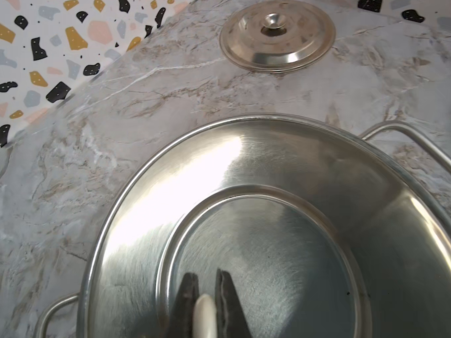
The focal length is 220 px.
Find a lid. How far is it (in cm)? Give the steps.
Pixel: (277, 35)
Edge pixels: (220, 42), (335, 30)
Size in pixels = √((335 − 220)² + (42 − 30)²) = 116 px
Real size ≈ 26.0 cm
Distance from the camera = focal length × real size ÷ size in pixels = 220 × 26.0 ÷ 116 = 49.3 cm
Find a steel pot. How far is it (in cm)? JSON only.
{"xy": [272, 198], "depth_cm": 33.9}
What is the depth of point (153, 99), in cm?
48.7
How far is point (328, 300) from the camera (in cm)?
27.3
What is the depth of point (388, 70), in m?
0.433
